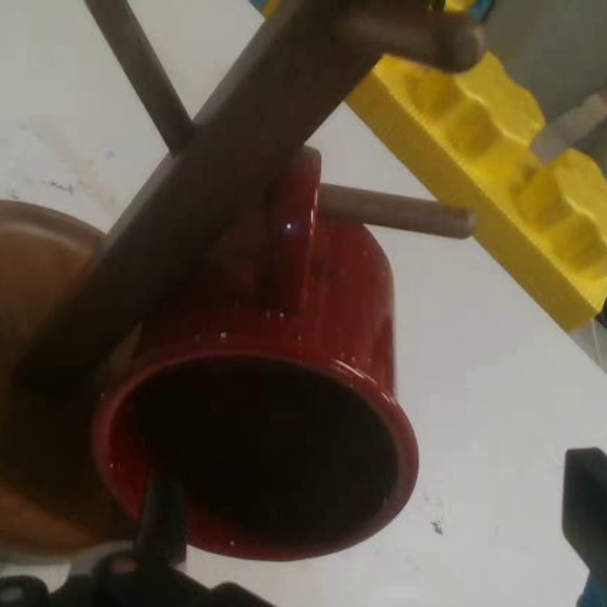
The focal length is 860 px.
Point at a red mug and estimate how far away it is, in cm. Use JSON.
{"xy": [286, 400], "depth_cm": 31.3}
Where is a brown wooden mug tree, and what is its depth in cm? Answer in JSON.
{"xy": [229, 159], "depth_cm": 22.2}
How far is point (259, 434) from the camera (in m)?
0.314
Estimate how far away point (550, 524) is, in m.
0.465
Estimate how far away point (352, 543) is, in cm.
27.8
